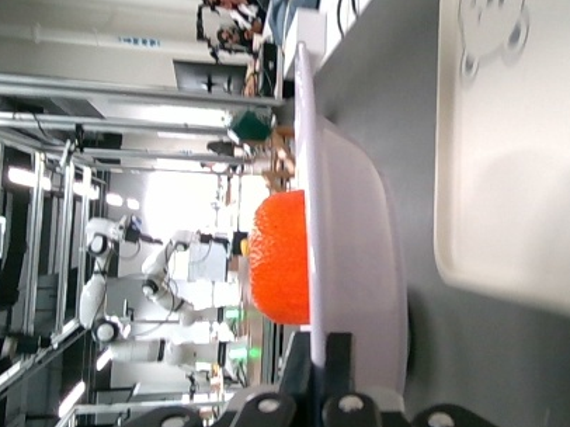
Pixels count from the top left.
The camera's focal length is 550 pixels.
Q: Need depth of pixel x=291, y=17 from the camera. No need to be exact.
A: Somewhere near 124 cm.
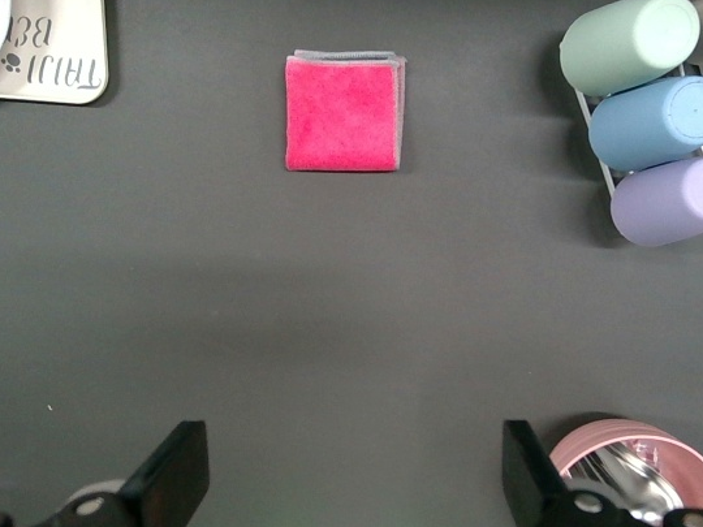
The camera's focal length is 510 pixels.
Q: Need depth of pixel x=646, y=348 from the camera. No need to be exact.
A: Somewhere near 58 cm.
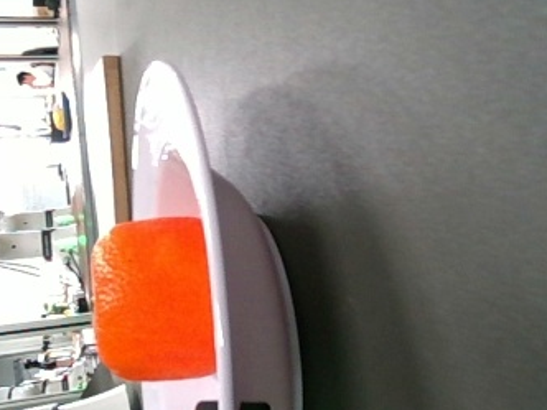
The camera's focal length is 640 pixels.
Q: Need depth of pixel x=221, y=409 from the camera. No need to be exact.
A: Somewhere near 14 cm.
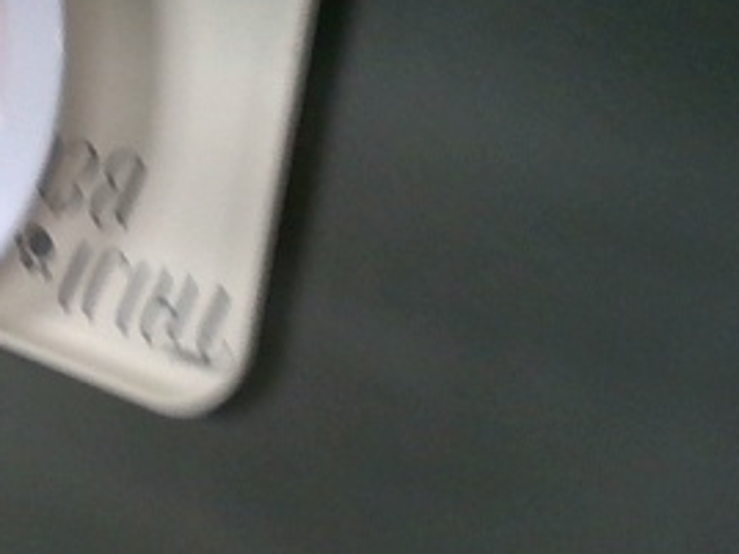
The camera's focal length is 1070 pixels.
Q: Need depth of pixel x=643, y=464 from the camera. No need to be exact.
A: Somewhere near 33 cm.
